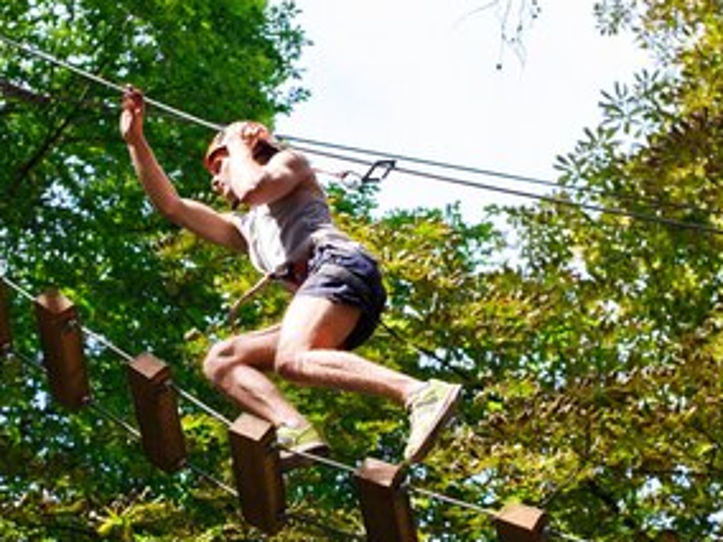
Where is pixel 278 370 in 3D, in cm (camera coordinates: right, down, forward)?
(-22, 26, 542)

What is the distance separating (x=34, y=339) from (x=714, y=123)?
625 cm

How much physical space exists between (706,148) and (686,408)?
1364 mm

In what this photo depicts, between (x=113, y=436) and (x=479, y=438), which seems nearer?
(x=479, y=438)

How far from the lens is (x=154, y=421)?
5383mm

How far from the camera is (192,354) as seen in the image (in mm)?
12607

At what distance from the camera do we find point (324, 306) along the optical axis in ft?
17.6

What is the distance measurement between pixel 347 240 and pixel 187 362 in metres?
8.87

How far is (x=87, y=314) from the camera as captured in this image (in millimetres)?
14906

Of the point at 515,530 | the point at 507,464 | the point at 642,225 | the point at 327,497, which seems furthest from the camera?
the point at 327,497

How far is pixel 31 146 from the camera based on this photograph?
1523 centimetres

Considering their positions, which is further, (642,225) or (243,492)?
(642,225)

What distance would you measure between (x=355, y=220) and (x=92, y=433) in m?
2.84

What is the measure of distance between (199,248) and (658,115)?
2684 mm

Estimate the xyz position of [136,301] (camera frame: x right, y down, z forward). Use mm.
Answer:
(-1648, 223, 15040)

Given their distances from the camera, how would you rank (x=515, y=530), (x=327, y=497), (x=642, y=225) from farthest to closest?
(x=327, y=497) → (x=642, y=225) → (x=515, y=530)

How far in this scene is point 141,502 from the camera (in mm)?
10330

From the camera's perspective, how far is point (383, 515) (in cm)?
499

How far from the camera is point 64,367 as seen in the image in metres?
5.51

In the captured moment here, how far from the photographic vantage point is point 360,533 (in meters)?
9.42

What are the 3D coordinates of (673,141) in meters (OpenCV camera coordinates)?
(1.60, -0.67, 10.65)

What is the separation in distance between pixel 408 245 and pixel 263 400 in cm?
524

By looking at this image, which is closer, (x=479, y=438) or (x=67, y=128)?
(x=479, y=438)
